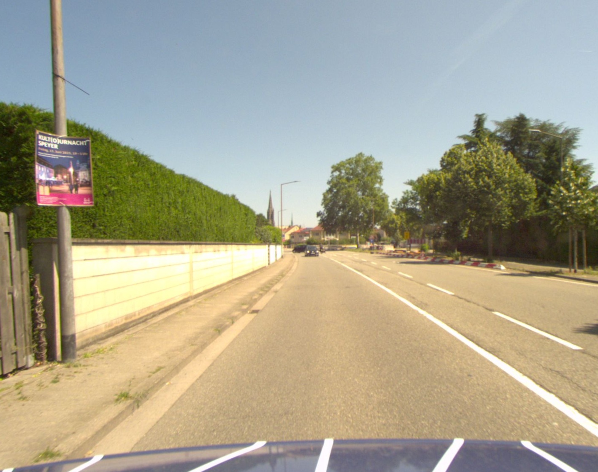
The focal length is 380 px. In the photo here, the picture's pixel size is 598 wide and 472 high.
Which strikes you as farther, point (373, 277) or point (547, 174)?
point (547, 174)

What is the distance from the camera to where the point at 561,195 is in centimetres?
1584

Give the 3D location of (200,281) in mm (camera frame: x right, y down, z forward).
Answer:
(-2756, 1330, 11214)

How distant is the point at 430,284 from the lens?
510 inches

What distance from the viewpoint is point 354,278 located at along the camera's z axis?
16505mm

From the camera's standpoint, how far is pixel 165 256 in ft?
28.7

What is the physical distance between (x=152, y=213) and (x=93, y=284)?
14.1 ft

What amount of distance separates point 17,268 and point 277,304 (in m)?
7.02

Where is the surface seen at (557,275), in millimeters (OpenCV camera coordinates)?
(10410, 1597, 14560)

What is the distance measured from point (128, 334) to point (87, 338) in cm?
126

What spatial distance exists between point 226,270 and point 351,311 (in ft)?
22.5

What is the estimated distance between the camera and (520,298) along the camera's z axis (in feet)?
30.5

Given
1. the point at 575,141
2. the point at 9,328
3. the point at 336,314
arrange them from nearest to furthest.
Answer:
the point at 9,328
the point at 336,314
the point at 575,141

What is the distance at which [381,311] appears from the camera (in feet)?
27.9

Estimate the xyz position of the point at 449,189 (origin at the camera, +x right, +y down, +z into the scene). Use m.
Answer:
(11.43, -3.48, 28.09)

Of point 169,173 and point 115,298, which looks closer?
point 115,298

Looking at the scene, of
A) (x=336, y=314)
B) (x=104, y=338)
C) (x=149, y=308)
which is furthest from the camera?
(x=336, y=314)

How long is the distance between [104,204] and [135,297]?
6.69 ft

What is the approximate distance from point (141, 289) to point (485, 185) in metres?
24.5

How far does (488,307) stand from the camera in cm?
833

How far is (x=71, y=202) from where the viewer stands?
4.97 metres

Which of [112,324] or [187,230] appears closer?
[112,324]

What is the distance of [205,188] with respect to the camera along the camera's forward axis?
47.5 ft
